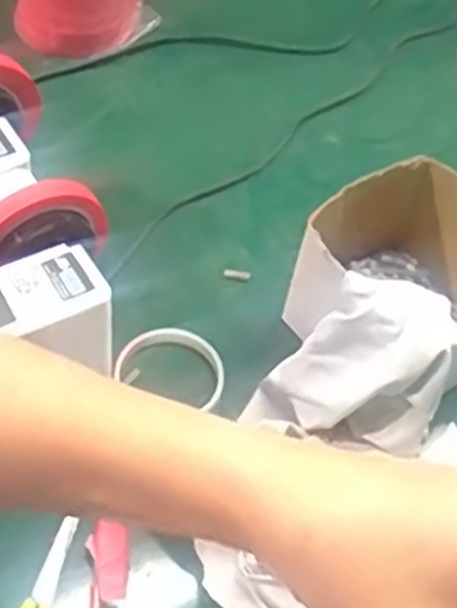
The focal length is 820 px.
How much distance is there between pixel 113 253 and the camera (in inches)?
27.53

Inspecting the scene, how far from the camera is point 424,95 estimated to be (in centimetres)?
87.8

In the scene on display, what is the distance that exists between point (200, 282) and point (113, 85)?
26.7cm

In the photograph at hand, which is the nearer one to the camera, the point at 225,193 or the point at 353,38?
the point at 225,193

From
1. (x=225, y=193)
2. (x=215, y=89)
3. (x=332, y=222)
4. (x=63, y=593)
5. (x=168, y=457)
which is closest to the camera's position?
(x=168, y=457)

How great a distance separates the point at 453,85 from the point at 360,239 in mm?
311

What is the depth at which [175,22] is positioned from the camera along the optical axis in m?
0.911

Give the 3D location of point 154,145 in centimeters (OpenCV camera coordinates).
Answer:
(-7.2, -15.5, 79.2)

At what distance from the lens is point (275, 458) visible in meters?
0.240

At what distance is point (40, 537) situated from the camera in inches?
21.89

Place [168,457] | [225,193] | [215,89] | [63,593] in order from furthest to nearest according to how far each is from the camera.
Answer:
[215,89] → [225,193] → [63,593] → [168,457]

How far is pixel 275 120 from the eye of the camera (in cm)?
82.7

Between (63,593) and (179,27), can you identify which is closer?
(63,593)

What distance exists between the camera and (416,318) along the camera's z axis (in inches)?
21.30

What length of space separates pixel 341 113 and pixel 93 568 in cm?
52.2

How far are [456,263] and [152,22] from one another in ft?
1.486

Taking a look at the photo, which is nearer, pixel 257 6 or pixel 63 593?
pixel 63 593

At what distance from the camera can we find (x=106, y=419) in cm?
24.8

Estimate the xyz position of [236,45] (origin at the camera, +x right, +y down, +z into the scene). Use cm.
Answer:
(0.9, -28.8, 90.7)

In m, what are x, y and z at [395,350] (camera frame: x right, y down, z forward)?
(0.108, 0.030, 0.548)

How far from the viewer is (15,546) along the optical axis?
550 millimetres

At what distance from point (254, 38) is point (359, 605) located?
2.585 feet

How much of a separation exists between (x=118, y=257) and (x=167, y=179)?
0.346 ft
